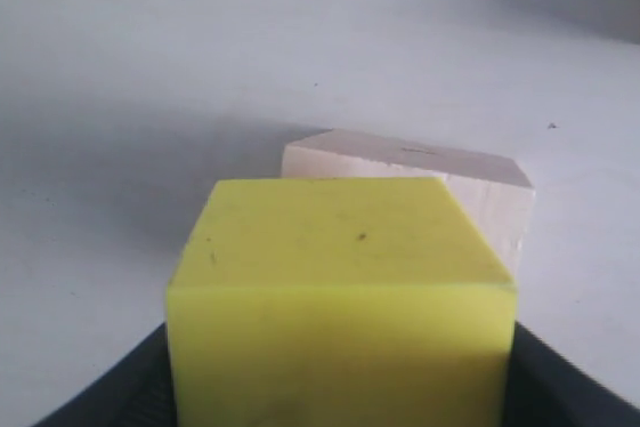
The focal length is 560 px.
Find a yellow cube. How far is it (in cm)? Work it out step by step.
Location: (340, 309)
Opposite edges: (169, 338), (511, 338)
Size in pixels = 511 − 169 = 342 px
Real size ≈ 5.5 cm
Distance = focal length × real size / size in pixels = 560 × 5.5 / 342 = 9.0 cm
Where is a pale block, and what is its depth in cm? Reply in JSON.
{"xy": [487, 184], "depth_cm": 17.2}
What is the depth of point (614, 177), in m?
0.237
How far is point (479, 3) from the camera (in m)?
0.237
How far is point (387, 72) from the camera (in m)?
0.250
